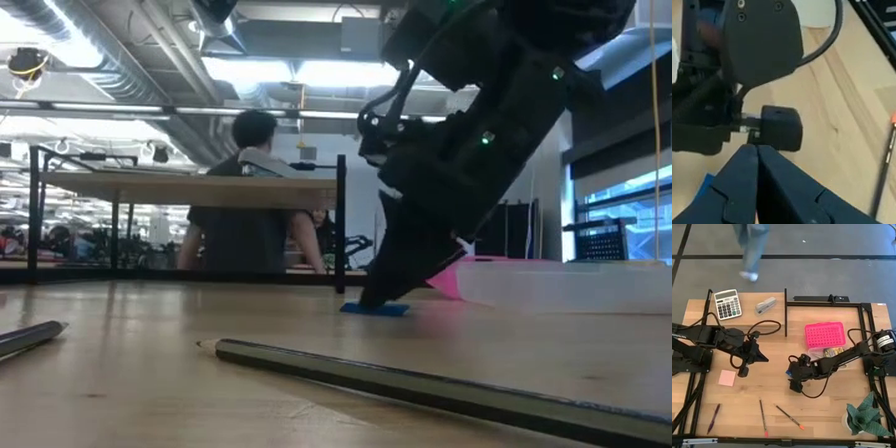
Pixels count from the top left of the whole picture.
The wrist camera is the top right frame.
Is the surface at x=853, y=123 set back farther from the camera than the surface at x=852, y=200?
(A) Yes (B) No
(A)
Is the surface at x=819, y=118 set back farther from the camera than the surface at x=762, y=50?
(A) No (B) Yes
(B)
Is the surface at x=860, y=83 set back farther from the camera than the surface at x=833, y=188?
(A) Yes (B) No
(A)
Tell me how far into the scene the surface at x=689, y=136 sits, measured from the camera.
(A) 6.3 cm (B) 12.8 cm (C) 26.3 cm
(C)
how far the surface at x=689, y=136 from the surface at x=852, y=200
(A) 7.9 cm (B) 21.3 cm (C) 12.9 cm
(B)
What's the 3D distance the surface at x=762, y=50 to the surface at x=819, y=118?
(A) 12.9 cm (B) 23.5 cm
(B)
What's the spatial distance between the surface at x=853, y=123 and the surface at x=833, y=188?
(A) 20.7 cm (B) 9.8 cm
(B)
